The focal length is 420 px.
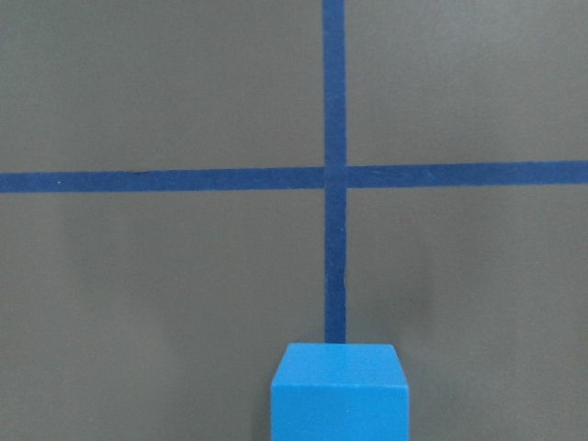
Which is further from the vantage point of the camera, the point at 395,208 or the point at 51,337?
the point at 51,337

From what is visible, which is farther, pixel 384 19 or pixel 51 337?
pixel 51 337

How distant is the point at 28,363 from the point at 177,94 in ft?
0.591

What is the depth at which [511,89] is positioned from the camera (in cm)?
20.7

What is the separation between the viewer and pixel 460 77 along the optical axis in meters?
0.210

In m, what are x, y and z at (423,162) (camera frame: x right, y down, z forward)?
(0.065, -0.029, 0.214)

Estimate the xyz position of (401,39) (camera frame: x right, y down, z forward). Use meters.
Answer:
(0.054, -0.090, 0.214)

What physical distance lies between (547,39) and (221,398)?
0.814ft

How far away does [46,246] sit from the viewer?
0.244 meters

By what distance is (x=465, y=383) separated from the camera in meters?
0.215

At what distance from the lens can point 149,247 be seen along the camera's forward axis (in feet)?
0.773

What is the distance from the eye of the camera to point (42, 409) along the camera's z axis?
0.248 metres

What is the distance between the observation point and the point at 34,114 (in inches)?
9.55

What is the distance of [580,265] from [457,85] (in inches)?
4.18

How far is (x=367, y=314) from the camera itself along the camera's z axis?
220mm

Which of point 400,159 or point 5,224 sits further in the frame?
point 5,224

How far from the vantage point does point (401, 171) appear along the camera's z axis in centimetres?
21.5

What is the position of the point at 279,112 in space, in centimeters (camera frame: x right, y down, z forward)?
(-0.8, -5.6, 22.3)

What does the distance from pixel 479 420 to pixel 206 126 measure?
0.209 m

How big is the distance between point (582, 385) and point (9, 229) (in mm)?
320

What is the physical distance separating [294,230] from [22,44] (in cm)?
19.0
